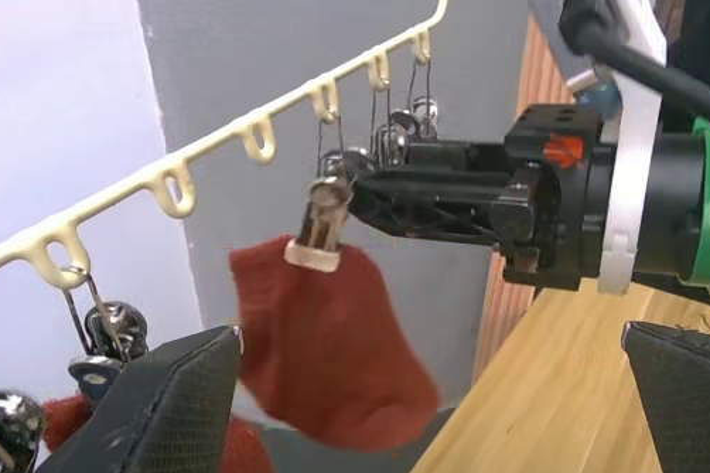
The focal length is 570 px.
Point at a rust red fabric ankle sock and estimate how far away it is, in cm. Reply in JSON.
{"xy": [330, 366], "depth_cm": 23.8}
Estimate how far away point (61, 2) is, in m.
0.726
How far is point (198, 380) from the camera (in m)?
0.082
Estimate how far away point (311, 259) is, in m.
0.199
